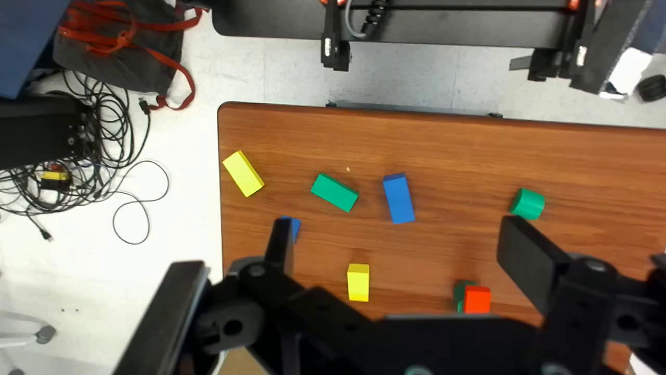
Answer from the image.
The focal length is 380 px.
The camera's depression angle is 71°.
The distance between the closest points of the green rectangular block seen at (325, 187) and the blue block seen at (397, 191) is 4cm.
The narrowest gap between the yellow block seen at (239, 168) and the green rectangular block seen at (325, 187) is 7cm.
